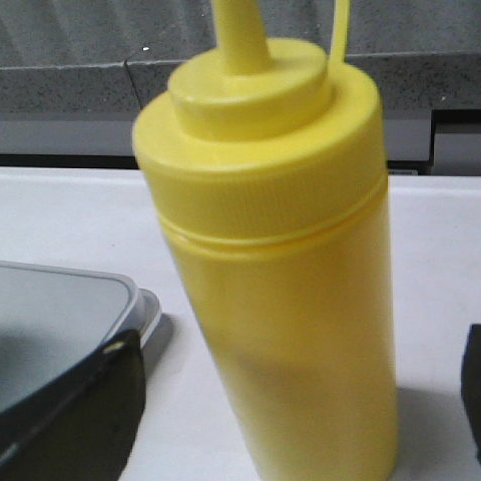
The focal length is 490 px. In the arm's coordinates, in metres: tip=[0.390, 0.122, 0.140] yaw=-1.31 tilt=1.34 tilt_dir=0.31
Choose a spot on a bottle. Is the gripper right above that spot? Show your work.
Bottle: pixel (288, 282)
Going straight down, the gripper lands at: (313, 363)
Error right in the picture ≈ 0.000 m
Error up in the picture ≈ 0.006 m
Picture right, in the arm's axes = (cos(yaw), sin(yaw)) = (cos(-1.31), sin(-1.31)) = (0.258, -0.966)
Picture up, in the arm's axes = (-sin(yaw), cos(yaw)) = (0.966, 0.258)
Move = error right * picture right + error up * picture up = 0.000 * (0.258, -0.966) + 0.006 * (0.966, 0.258) = (0.006, 0.002) m
New position = tip + move = (0.390, 0.122) + (0.006, 0.002) = (0.396, 0.124) m
Distance to move = sqrt(0.006^2 + 0.002^2) = 0.006 m
Lined up (within 0.02 m)? 0.006 < 0.02, so yes
